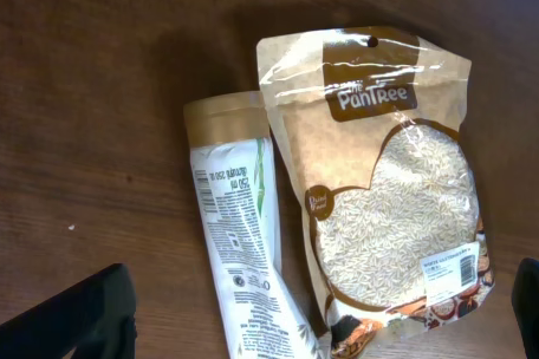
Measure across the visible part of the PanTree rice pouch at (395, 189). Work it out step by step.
Physical size ≈ 22.2 cm
Endpoints: (353, 29), (432, 327)
Size in pixels = √((432 - 353)² + (327 - 29)²) = 308 px
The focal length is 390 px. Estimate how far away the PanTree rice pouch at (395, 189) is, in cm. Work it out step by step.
Depth = focal length · physical size / size in pixels = 390 · 22.2 / 308 = 28.1 cm
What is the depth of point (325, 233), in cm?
26.0
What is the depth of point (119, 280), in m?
0.09
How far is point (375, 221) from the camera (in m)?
0.27
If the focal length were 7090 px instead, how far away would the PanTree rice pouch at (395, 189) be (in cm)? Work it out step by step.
Depth = focal length · physical size / size in pixels = 7090 · 22.2 / 308 = 511.0 cm
